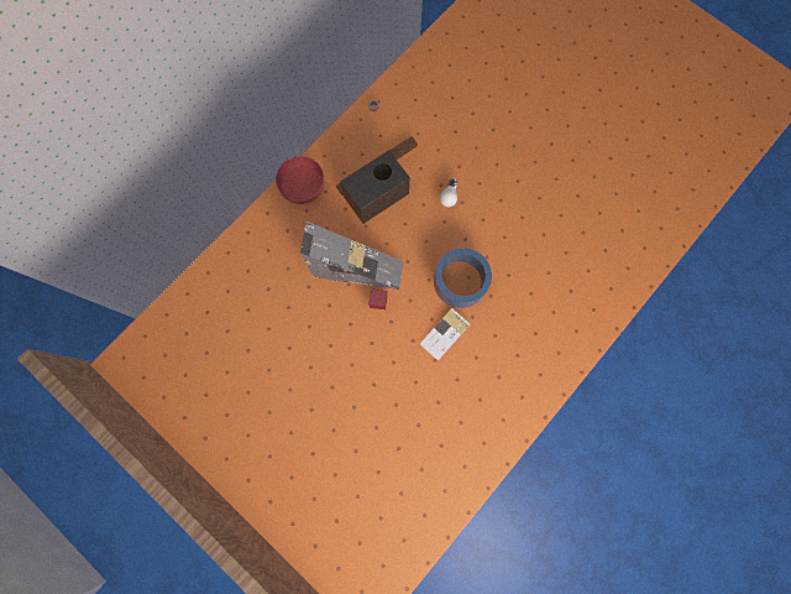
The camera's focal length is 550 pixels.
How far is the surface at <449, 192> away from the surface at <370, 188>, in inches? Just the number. 6
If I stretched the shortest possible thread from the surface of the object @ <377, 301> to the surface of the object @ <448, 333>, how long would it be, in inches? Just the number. 3
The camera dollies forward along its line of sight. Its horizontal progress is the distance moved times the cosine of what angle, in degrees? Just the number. 77
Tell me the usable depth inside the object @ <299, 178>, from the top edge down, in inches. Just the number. 1
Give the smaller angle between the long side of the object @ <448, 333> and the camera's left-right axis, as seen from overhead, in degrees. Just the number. 48
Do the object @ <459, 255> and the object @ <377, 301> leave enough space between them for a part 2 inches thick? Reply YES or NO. YES
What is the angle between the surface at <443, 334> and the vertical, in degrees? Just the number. 81
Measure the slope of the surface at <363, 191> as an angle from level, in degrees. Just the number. 0
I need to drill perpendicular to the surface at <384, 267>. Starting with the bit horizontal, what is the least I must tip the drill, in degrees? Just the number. 46
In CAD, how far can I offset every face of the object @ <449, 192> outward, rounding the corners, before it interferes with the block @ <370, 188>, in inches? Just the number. 2
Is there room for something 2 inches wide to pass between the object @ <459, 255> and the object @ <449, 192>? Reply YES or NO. YES
